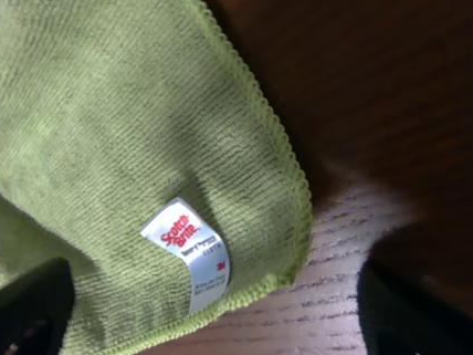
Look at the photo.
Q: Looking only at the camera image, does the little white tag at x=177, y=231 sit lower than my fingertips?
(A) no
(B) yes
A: A
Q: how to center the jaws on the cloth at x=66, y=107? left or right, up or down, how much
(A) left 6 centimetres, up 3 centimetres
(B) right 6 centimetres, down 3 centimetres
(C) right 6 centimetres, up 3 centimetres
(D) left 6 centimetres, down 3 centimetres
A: A
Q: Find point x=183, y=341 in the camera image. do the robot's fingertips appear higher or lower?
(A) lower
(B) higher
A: B
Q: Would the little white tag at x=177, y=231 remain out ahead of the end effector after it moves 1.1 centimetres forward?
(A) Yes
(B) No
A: A
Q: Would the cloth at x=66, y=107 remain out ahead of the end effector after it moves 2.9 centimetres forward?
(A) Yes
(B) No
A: A
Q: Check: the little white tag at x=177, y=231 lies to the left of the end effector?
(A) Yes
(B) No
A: A
